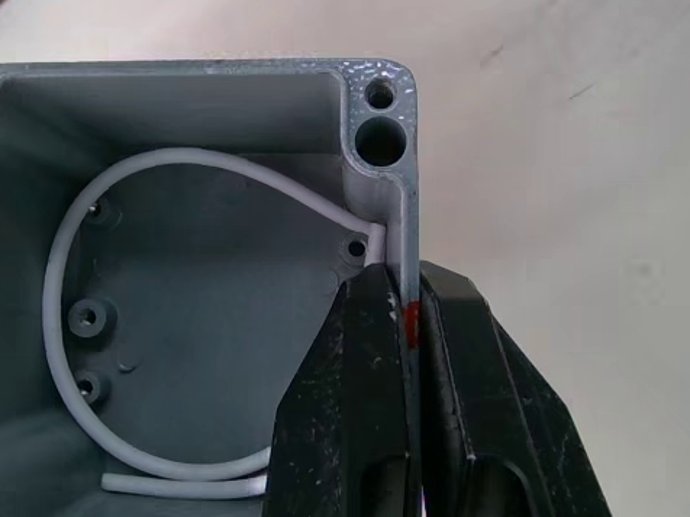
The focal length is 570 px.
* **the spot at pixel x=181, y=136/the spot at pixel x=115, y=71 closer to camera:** the spot at pixel x=115, y=71
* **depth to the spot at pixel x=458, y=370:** 0.07 m
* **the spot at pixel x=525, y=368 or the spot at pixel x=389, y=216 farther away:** the spot at pixel x=389, y=216
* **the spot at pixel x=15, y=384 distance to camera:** 0.10 m
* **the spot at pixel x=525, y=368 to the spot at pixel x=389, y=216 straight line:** 0.04 m
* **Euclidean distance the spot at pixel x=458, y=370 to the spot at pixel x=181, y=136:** 0.07 m
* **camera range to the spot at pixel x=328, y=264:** 0.11 m
